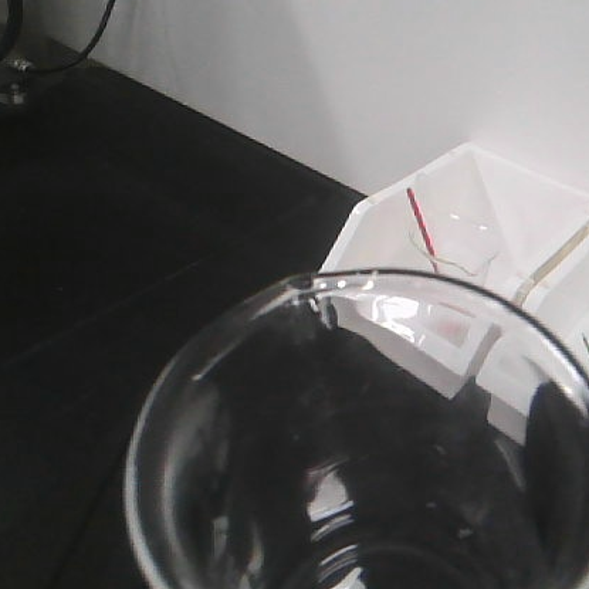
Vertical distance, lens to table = 41.9cm.
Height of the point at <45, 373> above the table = 0.0cm.
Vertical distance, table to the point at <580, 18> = 26.2cm.
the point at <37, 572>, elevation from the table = 34.4cm.
